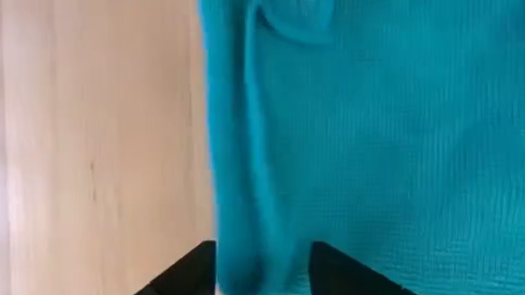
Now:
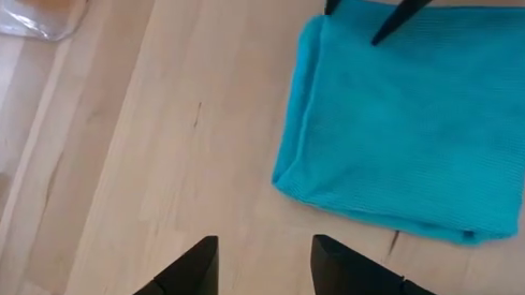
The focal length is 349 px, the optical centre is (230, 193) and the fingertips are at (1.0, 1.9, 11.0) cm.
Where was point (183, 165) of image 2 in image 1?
[97, 254]
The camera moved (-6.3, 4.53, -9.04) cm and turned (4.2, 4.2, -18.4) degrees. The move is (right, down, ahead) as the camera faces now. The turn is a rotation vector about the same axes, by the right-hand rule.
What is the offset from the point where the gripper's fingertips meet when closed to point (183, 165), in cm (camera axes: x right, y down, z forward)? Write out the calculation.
Match in image 1: (97, 254)
Lens distortion: small
Without the rotation = (97, 254) rotated by (-4.2, -4.2, 18.4) degrees = (48, 231)
Shift in x = 48 - 183 = -135 px
Pixels from centre = 48 - 230 = -182 px
Depth = (focal length * move right - pixels from centre * move ahead) / shift = (349 * (-6.3) - (-182) * (-9.04)) / (-135) = (-2198.7 - 1645.28) / (-135) = -3843.98 / (-135) = 28.5 cm
Right of the camera = (x - centre x) * depth / focal length = (183 - 230) * 28.5 / 349 = -3.8 cm
Down from the camera = (y - centre y) * depth / focal length = (165 - 193) * 28.5 / 349 = -2.3 cm
From the fingertips = (right, down, depth) - fingertips = (-3.8, -2.3, 28.5) - (1.0, 1.9, 11.0) = (-4.8, -4.2, 17.5) cm
Between the fingers? no
